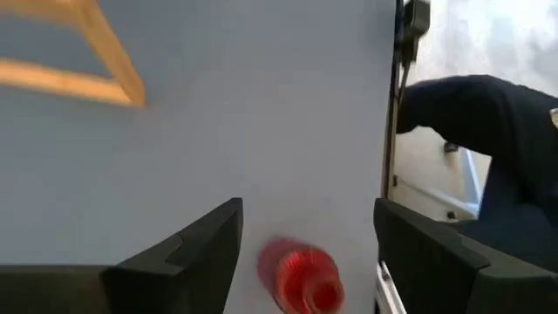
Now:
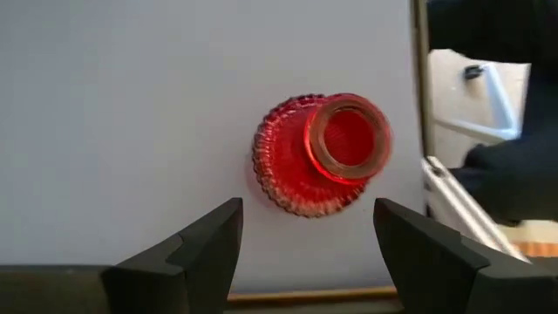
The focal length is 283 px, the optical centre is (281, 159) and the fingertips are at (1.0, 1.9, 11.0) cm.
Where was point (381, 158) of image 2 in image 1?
[340, 303]
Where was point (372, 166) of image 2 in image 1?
[335, 309]
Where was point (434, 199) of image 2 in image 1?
[380, 297]
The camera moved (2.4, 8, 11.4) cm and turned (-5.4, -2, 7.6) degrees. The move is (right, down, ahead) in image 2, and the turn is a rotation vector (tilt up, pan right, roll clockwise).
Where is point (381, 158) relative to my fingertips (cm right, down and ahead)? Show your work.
In image 1: (340, 303)
Lens distortion: small
Corrected for the turn = (340, 303) rotated by (5.4, 2, -7.6) degrees = (364, 263)
Disparity in y = 263 - 158 = 105 px
Pixels from centre = 263 - 159 = 104 px
Depth = (focal length × move down - pixels from centre × move ahead) / disparity = (283 × 8 - 104 × 11.4) / 105 = (2264 - 1185.6) / 105 = 1078.4 / 105 = 10.3 cm
Right of the camera = (x - centre x) × depth / focal length = (381 - 281) × 10.3 / 283 = 3.6 cm
Down from the camera = (y - centre y) × depth / focal length = (158 - 159) × 10.3 / 283 = 0.0 cm
Offset = (right, down, depth) - fingertips = (3.6, 0.0, 10.3) - (1.0, 1.9, 11.0) = (2.6, -1.9, -0.7) cm
Between the fingers? no
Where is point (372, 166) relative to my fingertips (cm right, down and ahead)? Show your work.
In image 1: (335, 309)
Lens distortion: small
Corrected for the turn = (335, 309) rotated by (5.4, 2, -7.6) degrees = (360, 269)
Disparity in y = 269 - 166 = 103 px
Pixels from centre = 269 - 159 = 110 px
Depth = (focal length × move down - pixels from centre × move ahead) / disparity = (283 × 8 - 110 × 11.4) / 103 = (2264 - 1254) / 103 = 1010 / 103 = 9.8 cm
Right of the camera = (x - centre x) × depth / focal length = (372 - 281) × 9.8 / 283 = 3.2 cm
Down from the camera = (y - centre y) × depth / focal length = (166 - 159) × 9.8 / 283 = 0.2 cm
Offset = (right, down, depth) - fingertips = (3.2, 0.2, 9.8) - (1.0, 1.9, 11.0) = (2.2, -1.7, -1.2) cm
Between the fingers? no
